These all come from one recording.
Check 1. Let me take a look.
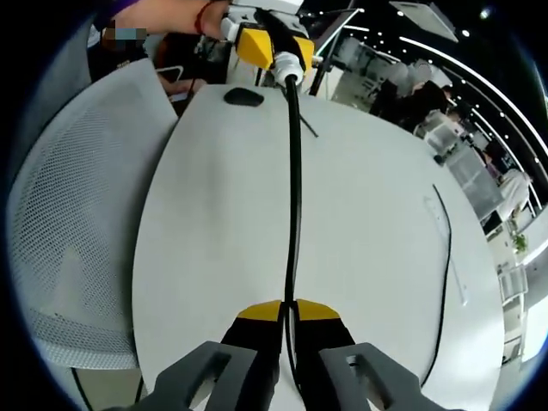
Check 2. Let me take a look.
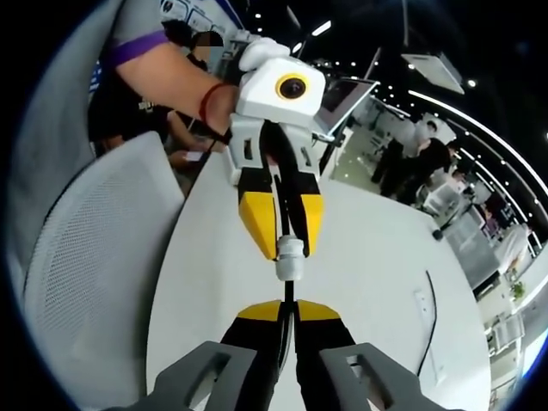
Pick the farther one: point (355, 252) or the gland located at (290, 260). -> Of the two, point (355, 252) and the gland located at (290, 260), the farther is point (355, 252).
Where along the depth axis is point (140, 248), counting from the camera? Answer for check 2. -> The distance between the lens and point (140, 248) is 23.3 centimeters.
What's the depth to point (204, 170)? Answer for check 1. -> The image puts point (204, 170) at a depth of 25.0 centimeters.
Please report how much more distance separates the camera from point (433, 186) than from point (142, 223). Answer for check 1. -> Depth-wise, point (433, 186) exceeds point (142, 223) by 24.1 centimeters.
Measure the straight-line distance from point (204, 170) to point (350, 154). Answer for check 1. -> The distance separating point (204, 170) and point (350, 154) is roughly 29.8 centimeters.
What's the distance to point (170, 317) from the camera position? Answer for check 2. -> From where the picture was taken, point (170, 317) is about 19.0 centimeters away.
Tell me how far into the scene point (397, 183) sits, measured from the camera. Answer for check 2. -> The distance between the camera and point (397, 183) comes out to 240.2 centimeters.
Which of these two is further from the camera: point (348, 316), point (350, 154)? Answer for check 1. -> In terms of distance to the camera, between point (348, 316) and point (350, 154) the larger belongs to point (350, 154).
